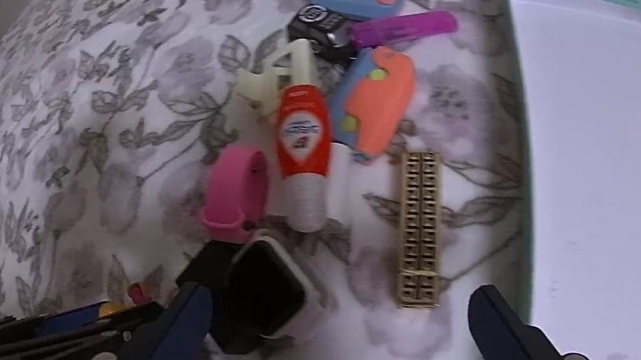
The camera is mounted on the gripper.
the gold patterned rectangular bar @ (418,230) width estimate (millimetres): 23
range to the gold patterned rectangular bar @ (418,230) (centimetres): 18
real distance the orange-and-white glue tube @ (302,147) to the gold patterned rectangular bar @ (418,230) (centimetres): 7
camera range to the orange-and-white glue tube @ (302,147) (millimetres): 171
